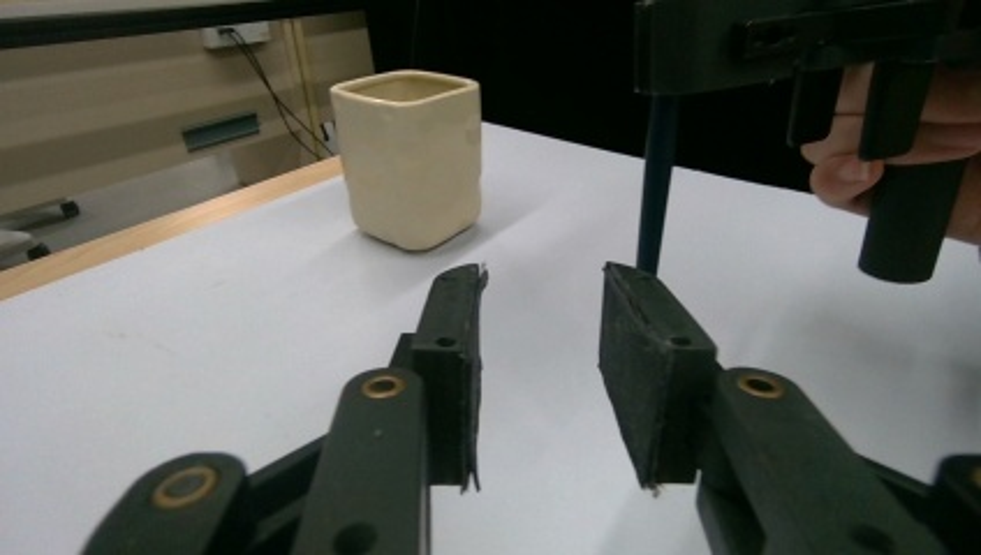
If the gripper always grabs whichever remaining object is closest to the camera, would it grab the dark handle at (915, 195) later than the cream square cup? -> no
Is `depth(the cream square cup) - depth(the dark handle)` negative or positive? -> positive
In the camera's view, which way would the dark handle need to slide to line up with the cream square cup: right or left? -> left
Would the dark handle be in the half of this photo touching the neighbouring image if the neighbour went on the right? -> yes
